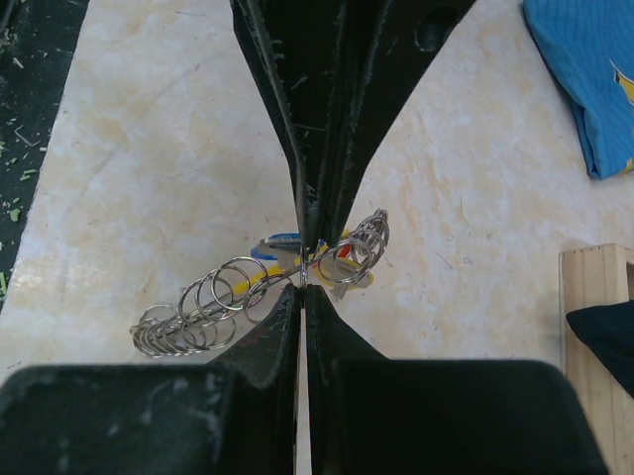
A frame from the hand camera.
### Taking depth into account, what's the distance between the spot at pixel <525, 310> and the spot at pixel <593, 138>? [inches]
around 8.7 inches

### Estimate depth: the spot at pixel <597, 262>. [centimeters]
around 34.5 centimeters

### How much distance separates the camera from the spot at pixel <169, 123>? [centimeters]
around 24.7 centimeters

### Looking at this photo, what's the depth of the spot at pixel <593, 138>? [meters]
around 0.418 meters

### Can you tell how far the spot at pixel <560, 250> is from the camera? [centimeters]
around 38.5 centimeters

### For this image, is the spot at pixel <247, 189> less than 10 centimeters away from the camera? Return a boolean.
false

